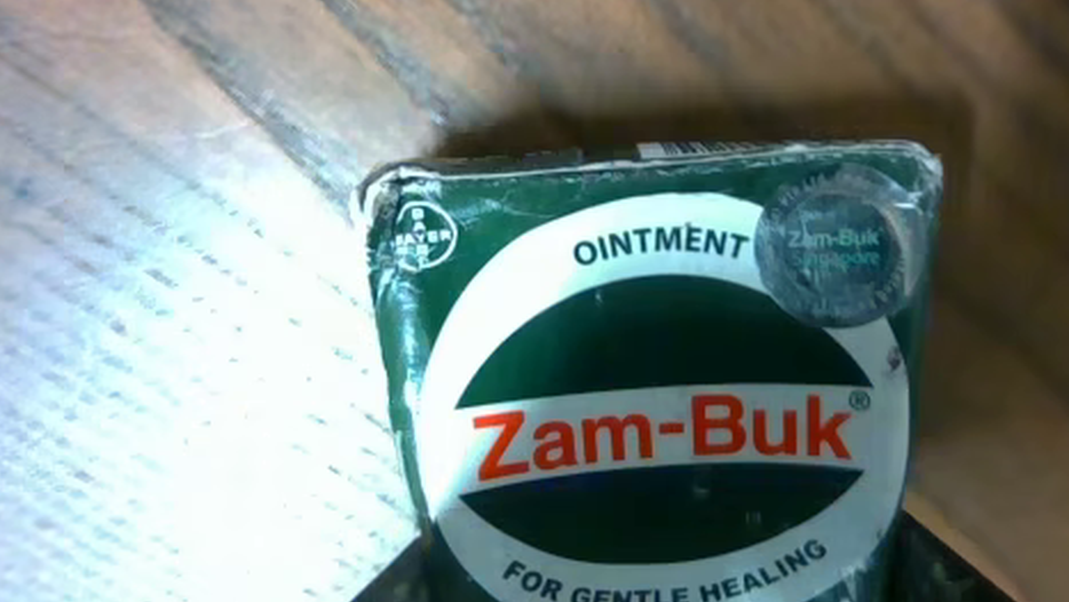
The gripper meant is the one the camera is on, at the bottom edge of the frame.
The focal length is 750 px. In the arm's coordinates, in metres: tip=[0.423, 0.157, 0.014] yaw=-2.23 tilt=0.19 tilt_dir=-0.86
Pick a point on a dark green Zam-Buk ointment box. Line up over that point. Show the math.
Dark green Zam-Buk ointment box: at (653, 305)
Going straight down, the gripper lands at: (641, 587)
Error right in the picture: about 0.001 m
Error up in the picture: about 0.039 m
Picture right, in the arm's axes = (cos(yaw), sin(yaw)) = (cos(-2.23), sin(-2.23)) = (-0.612, -0.790)
Picture up, in the arm's axes = (-sin(yaw), cos(yaw)) = (0.790, -0.612)
Move = error right * picture right + error up * picture up = 0.001 * (-0.612, -0.790) + 0.039 * (0.790, -0.612) = (0.030, -0.025) m
Target = tip + move = (0.423, 0.157) + (0.030, -0.025) = (0.453, 0.132) m
Length of the move = sqrt(0.030^2 + (-0.025)^2) = 0.039 m
Lined up already (within 0.02 m)? 0.039 >= 0.02, so no
